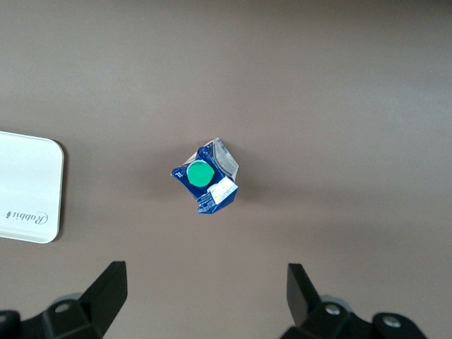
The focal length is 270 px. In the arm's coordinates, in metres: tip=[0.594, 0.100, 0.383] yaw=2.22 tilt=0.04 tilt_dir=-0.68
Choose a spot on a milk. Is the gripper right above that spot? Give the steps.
Milk: pixel (206, 179)
Spot straight below the gripper: (223, 198)
Offset right in the picture ≈ -0.021 m
Offset up in the picture ≈ 0.025 m
Picture right, in the arm's axes = (cos(yaw), sin(yaw)) = (cos(2.22), sin(2.22)) = (-0.605, 0.797)
Picture up, in the arm's axes = (-sin(yaw), cos(yaw)) = (-0.797, -0.605)
Move = offset right × picture right + offset up × picture up = -0.021 × (-0.605, 0.797) + 0.025 × (-0.797, -0.605) = (-0.007, -0.032) m
Goal = tip + move = (0.594, 0.100) + (-0.007, -0.032) = (0.587, 0.068) m
Distance to move = √((-0.007)² + (-0.032)²) = 0.033 m
Lined up (within 0.02 m)? 0.033 ≥ 0.02, so no
